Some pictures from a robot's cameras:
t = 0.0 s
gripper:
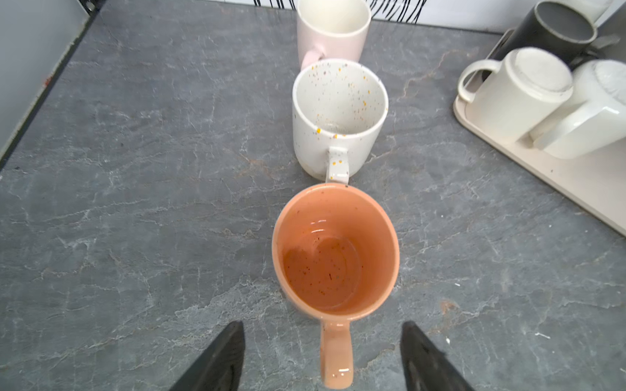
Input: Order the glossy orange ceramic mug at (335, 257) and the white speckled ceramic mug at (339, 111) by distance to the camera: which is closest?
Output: the glossy orange ceramic mug
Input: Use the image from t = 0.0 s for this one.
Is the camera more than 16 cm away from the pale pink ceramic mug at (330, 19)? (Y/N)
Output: Y
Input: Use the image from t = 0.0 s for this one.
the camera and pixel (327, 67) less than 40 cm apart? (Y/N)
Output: Y
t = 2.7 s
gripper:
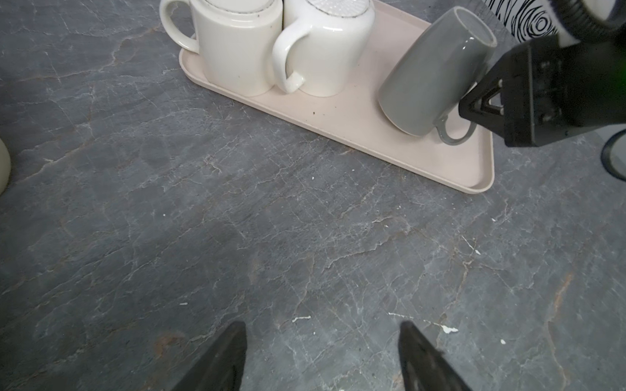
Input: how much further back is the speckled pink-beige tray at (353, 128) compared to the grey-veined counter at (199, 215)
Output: 7 cm
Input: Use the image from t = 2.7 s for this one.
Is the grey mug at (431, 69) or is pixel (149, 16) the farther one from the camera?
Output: pixel (149, 16)
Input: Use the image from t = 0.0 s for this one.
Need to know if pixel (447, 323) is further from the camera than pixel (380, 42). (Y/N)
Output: N
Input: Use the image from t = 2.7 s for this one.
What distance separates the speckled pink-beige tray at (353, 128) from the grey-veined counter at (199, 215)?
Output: 19 cm
